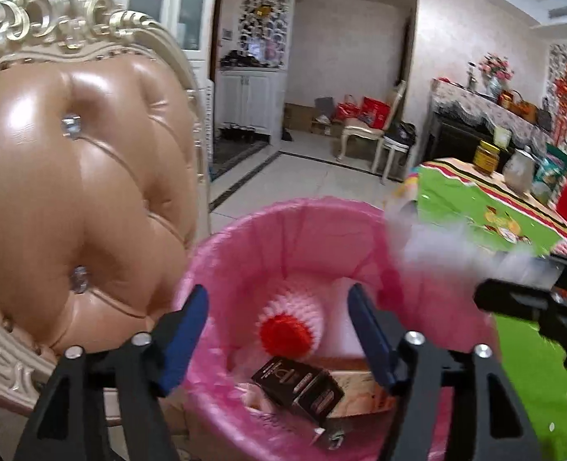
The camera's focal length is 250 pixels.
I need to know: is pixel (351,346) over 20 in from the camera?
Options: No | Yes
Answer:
No
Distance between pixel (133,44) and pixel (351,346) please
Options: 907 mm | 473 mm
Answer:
473 mm
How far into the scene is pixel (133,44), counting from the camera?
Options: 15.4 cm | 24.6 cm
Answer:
24.6 cm
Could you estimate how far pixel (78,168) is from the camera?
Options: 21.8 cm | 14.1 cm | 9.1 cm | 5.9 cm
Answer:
14.1 cm
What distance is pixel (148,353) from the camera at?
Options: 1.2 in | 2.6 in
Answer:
2.6 in
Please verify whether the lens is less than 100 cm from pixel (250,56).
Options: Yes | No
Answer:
No
